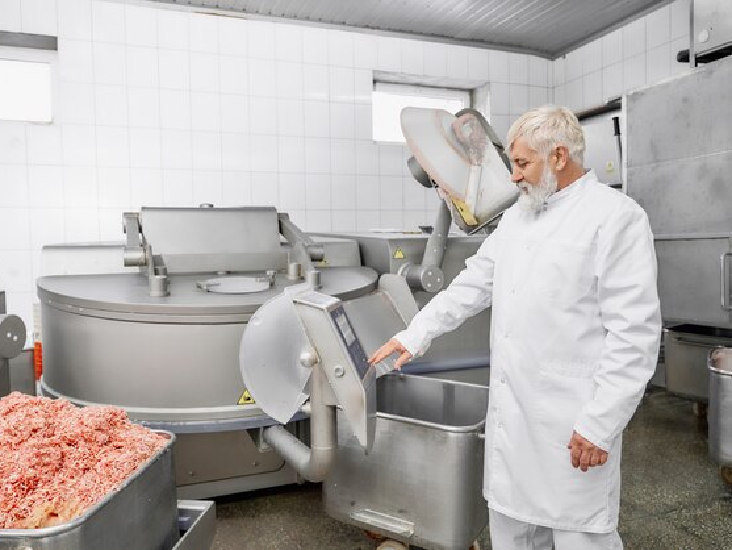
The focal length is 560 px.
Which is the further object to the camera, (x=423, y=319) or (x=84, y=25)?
(x=84, y=25)

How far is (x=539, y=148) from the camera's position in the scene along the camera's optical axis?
4.30 ft

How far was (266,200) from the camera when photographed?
3.77 metres

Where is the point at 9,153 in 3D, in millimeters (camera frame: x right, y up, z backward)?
(-2051, 700, -3154)

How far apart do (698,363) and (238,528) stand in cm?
239

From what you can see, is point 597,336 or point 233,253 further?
point 233,253

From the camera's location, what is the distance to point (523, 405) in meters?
1.33

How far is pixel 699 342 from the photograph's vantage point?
115 inches

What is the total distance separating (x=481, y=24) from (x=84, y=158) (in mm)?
2830

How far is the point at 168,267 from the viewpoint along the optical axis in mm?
2041

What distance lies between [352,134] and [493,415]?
2.95 m

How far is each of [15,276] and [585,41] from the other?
428 centimetres

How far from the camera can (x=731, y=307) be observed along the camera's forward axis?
283 centimetres

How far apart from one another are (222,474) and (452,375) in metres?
1.02

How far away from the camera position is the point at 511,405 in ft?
4.44

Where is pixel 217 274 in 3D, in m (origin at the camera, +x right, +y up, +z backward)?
(-0.56, 0.00, -2.10)

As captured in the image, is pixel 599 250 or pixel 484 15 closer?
pixel 599 250

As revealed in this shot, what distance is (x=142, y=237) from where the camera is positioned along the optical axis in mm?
2073

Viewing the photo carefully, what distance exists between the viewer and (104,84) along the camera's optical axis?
10.9 feet

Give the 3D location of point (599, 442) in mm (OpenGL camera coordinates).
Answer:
(489, -351, -1181)

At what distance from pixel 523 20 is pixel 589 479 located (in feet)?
11.6

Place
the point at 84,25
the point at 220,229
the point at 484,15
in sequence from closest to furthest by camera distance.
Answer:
the point at 220,229, the point at 84,25, the point at 484,15

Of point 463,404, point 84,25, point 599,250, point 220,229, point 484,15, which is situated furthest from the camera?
point 484,15
